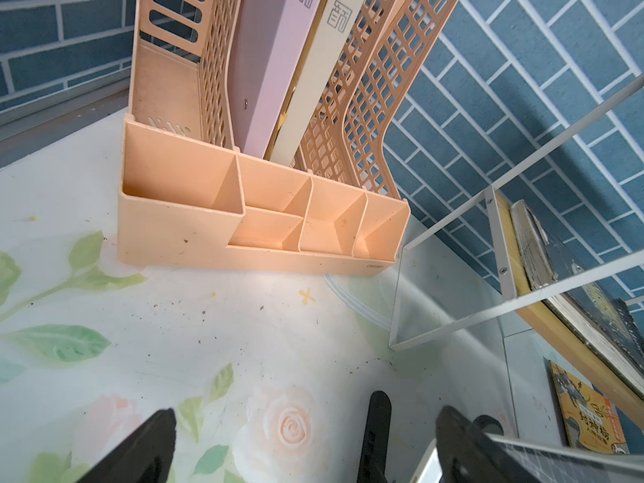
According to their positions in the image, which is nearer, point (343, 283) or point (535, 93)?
point (343, 283)

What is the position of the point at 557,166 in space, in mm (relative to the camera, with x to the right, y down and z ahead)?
(406, -121, 504)

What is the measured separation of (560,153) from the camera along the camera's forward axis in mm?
492

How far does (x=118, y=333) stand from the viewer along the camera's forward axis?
205 millimetres

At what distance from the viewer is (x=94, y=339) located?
195 millimetres

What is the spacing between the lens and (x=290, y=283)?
1.064 ft

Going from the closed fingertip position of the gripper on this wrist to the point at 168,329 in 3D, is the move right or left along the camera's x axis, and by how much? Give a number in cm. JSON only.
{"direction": "left", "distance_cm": 13.0}

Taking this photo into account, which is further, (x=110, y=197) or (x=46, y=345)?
(x=110, y=197)

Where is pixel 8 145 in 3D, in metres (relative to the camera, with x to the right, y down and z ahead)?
(-0.300, -0.086, 0.244)

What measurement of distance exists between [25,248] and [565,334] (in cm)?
48.9

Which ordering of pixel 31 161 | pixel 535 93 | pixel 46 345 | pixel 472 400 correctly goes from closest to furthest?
1. pixel 46 345
2. pixel 31 161
3. pixel 472 400
4. pixel 535 93

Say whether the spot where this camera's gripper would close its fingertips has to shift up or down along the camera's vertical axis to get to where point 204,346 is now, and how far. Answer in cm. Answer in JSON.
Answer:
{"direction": "down", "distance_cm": 3.5}

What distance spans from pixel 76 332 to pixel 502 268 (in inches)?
15.23

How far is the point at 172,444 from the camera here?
85 millimetres

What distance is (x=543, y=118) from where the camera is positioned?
0.469 m

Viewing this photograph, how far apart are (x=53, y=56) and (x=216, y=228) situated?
0.299 metres

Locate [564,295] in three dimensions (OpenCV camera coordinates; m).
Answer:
(0.235, 0.050, 0.277)

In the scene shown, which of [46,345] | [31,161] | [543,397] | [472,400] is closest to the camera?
[46,345]

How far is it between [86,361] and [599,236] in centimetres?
80.3

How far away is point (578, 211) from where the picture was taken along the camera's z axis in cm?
54.1

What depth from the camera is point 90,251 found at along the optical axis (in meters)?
0.222

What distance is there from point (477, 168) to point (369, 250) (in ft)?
0.936

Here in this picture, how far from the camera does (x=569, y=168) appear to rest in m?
0.502

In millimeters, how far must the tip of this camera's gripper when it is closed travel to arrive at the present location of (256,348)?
187

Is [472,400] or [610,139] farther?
[610,139]

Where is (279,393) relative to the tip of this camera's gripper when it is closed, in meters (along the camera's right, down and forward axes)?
(-0.036, 0.084, 0.163)

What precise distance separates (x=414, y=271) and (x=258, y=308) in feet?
1.037
